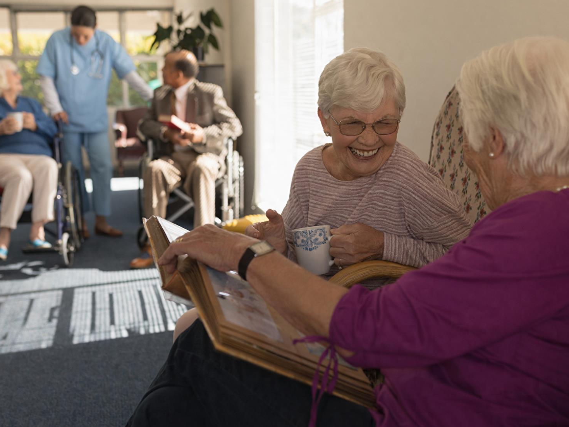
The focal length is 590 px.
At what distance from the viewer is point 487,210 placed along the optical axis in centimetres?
155

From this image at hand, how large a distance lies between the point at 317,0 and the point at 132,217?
9.41ft

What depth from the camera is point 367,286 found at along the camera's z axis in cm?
155

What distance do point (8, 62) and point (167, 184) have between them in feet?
4.64

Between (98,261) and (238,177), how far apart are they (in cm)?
119

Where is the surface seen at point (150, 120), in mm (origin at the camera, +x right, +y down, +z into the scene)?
(-971, -673, 4285)

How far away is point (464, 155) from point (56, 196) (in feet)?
10.9

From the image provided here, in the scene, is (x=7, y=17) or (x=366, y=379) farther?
(x=7, y=17)

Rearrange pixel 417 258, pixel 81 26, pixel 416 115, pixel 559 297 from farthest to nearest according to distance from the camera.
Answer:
1. pixel 81 26
2. pixel 416 115
3. pixel 417 258
4. pixel 559 297

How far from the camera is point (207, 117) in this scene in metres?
4.23

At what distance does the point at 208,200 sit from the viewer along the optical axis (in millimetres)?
4053

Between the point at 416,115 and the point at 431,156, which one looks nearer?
the point at 431,156

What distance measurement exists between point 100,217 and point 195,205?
119 centimetres

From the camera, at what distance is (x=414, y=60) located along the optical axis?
2.23 meters

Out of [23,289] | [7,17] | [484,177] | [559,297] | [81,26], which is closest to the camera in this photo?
[559,297]

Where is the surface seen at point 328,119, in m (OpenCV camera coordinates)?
(0.12, -0.24, 1.55)

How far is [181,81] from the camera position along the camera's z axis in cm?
428

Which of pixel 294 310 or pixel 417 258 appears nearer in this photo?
pixel 294 310

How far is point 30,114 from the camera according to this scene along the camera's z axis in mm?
3898

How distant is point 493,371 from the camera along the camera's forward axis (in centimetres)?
85

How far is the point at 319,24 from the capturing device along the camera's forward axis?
3708 millimetres

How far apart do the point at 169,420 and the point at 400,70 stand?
1.74 meters

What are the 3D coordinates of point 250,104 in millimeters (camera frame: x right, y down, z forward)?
(-284, -924, 5007)
